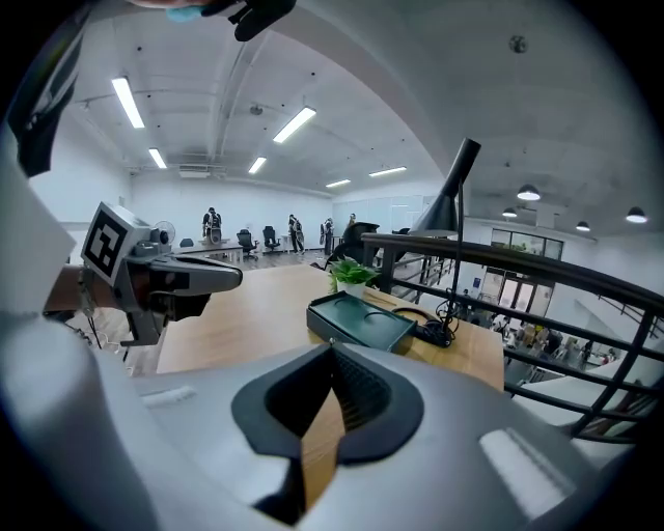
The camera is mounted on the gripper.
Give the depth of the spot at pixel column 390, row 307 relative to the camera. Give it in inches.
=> The camera is 22 in from the spot at pixel column 390, row 307.
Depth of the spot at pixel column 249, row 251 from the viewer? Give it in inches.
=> About 196 in from the camera.
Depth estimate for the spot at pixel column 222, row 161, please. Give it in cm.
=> Estimated at 398 cm.
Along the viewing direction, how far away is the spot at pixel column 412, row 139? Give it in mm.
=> Approximately 3243 mm.
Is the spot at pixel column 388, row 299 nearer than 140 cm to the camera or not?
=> yes
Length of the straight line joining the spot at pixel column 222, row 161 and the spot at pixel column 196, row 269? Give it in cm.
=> The distance is about 621 cm.
